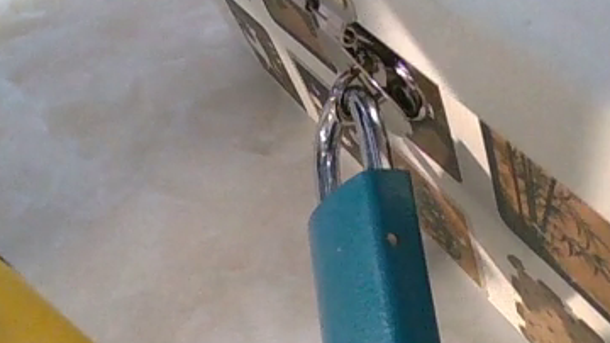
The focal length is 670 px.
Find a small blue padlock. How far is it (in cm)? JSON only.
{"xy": [375, 294], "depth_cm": 8.3}
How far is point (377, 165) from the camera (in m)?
0.092
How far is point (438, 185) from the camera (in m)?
0.106
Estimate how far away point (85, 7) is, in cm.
24.4
